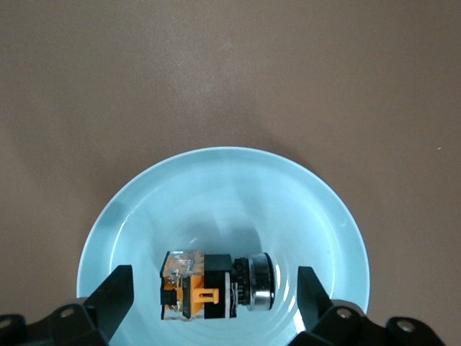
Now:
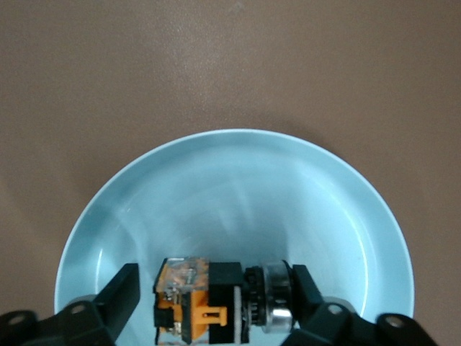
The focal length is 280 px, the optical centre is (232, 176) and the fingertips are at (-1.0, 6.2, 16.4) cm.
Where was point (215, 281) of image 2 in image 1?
[210, 268]
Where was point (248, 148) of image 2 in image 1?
[236, 162]
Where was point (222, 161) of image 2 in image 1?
[215, 171]
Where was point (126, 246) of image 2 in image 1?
[135, 240]
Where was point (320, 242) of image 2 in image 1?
[295, 238]
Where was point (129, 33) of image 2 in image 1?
[138, 67]
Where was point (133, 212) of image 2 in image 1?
[141, 213]
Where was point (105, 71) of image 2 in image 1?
[118, 97]
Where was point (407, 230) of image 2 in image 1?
[367, 229]
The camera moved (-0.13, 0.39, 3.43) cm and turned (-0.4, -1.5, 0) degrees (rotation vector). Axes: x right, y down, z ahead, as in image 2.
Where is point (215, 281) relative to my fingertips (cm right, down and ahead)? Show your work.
Same point in image 1: (210, 268)
Lens distortion: small
Corrected for the turn = (210, 268) rotated by (0.4, 1.5, 0) degrees = (217, 266)
Parallax in y = 266 − 281 = -15 px
Pixels from centre = 266 − 176 = 90 px
Depth = (focal length × move down − pixels from centre × move ahead) ÷ parallax = (280 × 0.39 − 90 × 3.43) ÷ (-15) = (109.2 − 308.7) ÷ (-15) = -199.5 ÷ (-15) = 13.3 cm
Right of the camera = (x − centre x) × depth ÷ focal length = (215 − 232) × 13.3 ÷ 280 = -0.8 cm
Down from the camera = (y − centre y) × depth ÷ focal length = (281 − 176) × 13.3 ÷ 280 = 5.0 cm
From the fingertips = (right, down, depth) − fingertips = (-0.8, 5.0, 13.3) − (-1.0, 6.2, 16.4) = (0.2, -1.2, -3.1) cm
Would the fingertips close on that exact spot? maybe
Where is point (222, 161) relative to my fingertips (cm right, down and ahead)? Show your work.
Same point in image 1: (215, 171)
Lens distortion: small
Corrected for the turn = (215, 171) rotated by (0.4, 1.5, 0) degrees = (222, 169)
Parallax in y = 169 − 161 = 8 px, too small to triangulate
Estimated depth ≈ 15.1 cm
Right of the camera = (x − centre x) × depth ÷ focal length = (222 − 232) × 15.1 ÷ 280 = -0.5 cm
Down from the camera = (y − centre y) × depth ÷ focal length = (161 − 176) × 15.1 ÷ 280 = -0.8 cm
From the fingertips = (right, down, depth) − fingertips = (-0.5, -0.8, 15.1) − (-1.0, 6.2, 16.4) = (0.5, -7.0, -1.3) cm
Would the fingertips close on that exact spot? no
